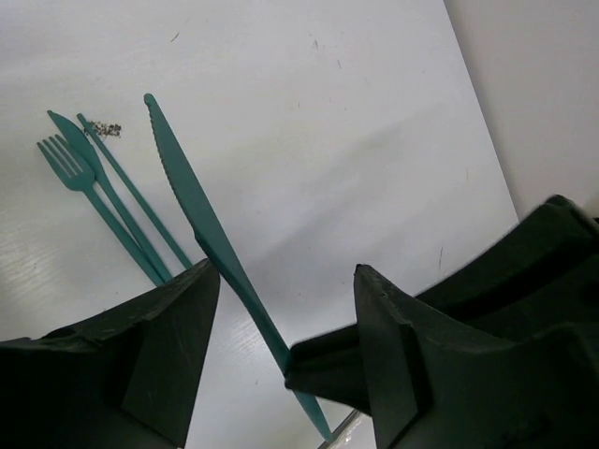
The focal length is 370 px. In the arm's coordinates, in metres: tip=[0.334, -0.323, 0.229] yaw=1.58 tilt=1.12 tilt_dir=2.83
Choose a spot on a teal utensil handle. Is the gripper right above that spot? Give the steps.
Teal utensil handle: at (146, 208)
Going straight down, the gripper lands at: (161, 273)
Gap right in the picture ≈ -0.017 m
Gap up in the picture ≈ 0.056 m
Picture right, in the arm's axes = (cos(yaw), sin(yaw)) = (cos(1.58), sin(1.58)) = (-0.009, 1.000)
Picture up, in the arm's axes = (-sin(yaw), cos(yaw)) = (-1.000, -0.009)
Move = gap right × picture right + gap up × picture up = -0.017 × (-0.009, 1.000) + 0.056 × (-1.000, -0.009) = (-0.056, -0.018) m
Target = tip + move = (0.334, -0.323) + (-0.056, -0.018) = (0.278, -0.341) m
Distance to move = √((-0.056)² + (-0.018)²) = 0.059 m
Lined up (within 0.02 m)? 0.059 ≥ 0.02, so no
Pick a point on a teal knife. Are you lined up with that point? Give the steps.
Teal knife: at (236, 273)
Going straight down, the gripper lands at: (161, 273)
Gap right in the picture ≈ -0.025 m (as if seen from straight overhead; perspective puts the point's pixel right of the landing spot)
Gap up in the picture ≈ -0.003 m
Picture right, in the arm's axes = (cos(yaw), sin(yaw)) = (cos(1.58), sin(1.58)) = (-0.009, 1.000)
Picture up, in the arm's axes = (-sin(yaw), cos(yaw)) = (-1.000, -0.009)
Move = gap right × picture right + gap up × picture up = -0.025 × (-0.009, 1.000) + (-0.003) × (-1.000, -0.009) = (0.003, -0.025) m
Target = tip + move = (0.334, -0.323) + (0.003, -0.025) = (0.337, -0.348) m
Distance to move = √(0.003² + (-0.025)²) = 0.025 m
Lined up (within 0.02 m)? 0.025 ≥ 0.02, so no
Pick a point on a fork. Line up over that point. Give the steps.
Fork: at (71, 168)
Going straight down, the gripper lands at: (161, 273)
Gap right in the picture ≈ -0.076 m
Gap up in the picture ≈ 0.081 m
Picture right, in the arm's axes = (cos(yaw), sin(yaw)) = (cos(1.58), sin(1.58)) = (-0.009, 1.000)
Picture up, in the arm's axes = (-sin(yaw), cos(yaw)) = (-1.000, -0.009)
Move = gap right × picture right + gap up × picture up = -0.076 × (-0.009, 1.000) + 0.081 × (-1.000, -0.009) = (-0.080, -0.077) m
Target = tip + move = (0.334, -0.323) + (-0.080, -0.077) = (0.254, -0.400) m
Distance to move = √((-0.080)² + (-0.077)²) = 0.111 m
Lined up before the move (within 0.02 m)? 0.111 ≥ 0.02, so no
